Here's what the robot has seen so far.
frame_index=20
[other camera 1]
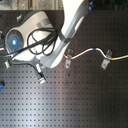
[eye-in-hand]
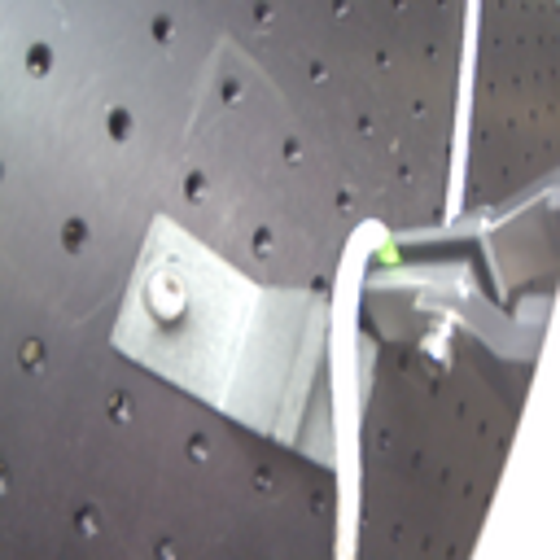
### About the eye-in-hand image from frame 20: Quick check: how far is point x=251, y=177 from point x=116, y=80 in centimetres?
4.4 cm

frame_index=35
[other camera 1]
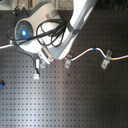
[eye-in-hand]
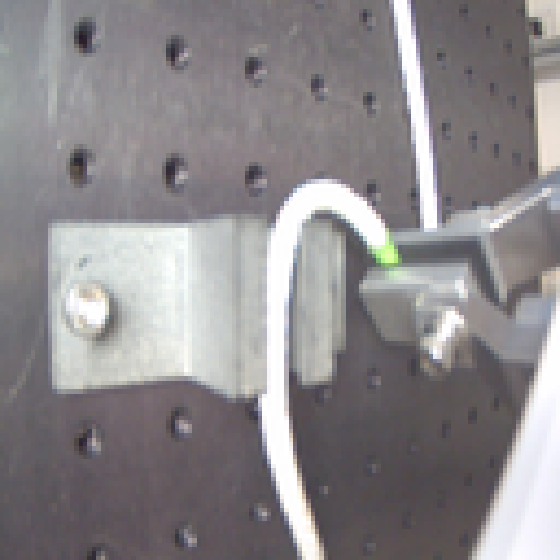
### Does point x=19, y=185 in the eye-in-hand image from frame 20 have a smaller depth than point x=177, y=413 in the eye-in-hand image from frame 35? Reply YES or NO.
YES

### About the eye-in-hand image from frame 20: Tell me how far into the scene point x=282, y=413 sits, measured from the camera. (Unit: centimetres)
10.6 cm

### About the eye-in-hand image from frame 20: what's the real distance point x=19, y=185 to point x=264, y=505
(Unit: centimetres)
9.8 cm

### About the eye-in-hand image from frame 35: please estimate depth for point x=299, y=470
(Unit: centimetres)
13.9 cm

